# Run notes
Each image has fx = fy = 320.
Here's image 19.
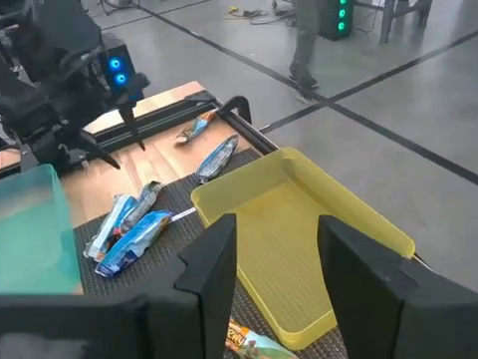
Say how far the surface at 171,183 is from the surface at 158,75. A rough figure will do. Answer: 9ft.
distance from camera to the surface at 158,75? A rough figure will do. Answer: 11ft.
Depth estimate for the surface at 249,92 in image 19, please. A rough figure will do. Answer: 9ft.
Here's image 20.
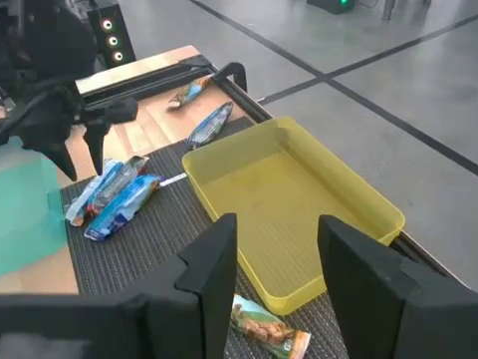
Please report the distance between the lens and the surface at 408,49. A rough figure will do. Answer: 8ft.
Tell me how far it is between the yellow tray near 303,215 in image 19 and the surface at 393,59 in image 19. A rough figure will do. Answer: 9ft.
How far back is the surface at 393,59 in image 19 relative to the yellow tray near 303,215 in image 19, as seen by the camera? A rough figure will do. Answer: 7ft.
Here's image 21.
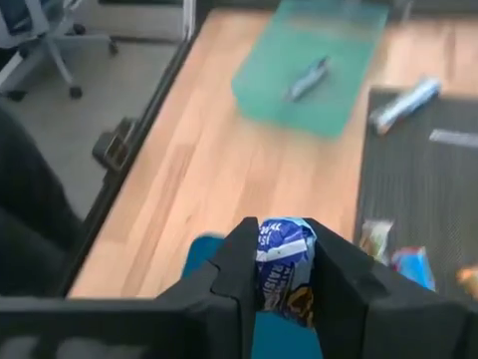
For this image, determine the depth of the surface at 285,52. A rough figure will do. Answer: 2ft.
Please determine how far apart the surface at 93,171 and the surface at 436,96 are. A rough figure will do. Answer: 5ft.
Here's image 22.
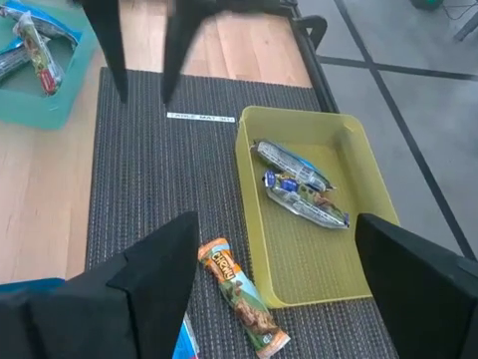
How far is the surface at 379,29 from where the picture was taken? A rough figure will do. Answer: 8ft.
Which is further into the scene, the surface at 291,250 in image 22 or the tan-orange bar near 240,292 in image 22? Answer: The surface at 291,250 in image 22.
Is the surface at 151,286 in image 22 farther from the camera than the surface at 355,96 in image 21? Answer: Nope.
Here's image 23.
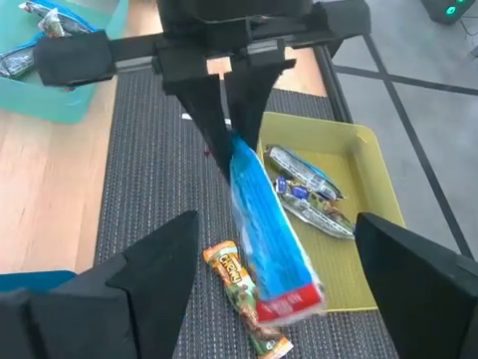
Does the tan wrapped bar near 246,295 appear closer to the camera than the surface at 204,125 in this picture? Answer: Nope.
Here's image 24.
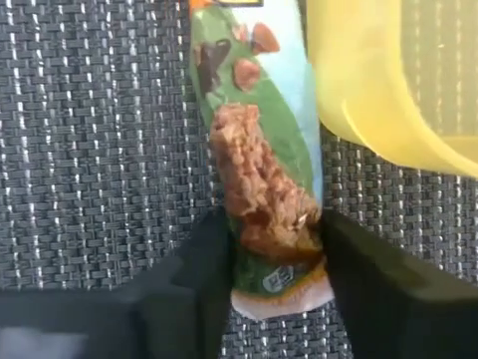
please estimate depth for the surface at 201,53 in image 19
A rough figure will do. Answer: 12ft.
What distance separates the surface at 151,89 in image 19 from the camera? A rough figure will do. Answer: 10ft.
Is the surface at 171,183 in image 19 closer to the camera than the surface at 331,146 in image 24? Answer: Nope.
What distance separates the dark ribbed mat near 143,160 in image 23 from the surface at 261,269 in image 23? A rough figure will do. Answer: 1ft.
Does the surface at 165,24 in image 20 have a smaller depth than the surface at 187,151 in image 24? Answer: Nope.
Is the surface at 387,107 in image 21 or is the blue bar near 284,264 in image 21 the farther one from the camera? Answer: The surface at 387,107 in image 21.
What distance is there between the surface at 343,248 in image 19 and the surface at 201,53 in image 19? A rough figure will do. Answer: 12ft.
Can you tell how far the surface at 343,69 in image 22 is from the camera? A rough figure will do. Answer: 7ft.
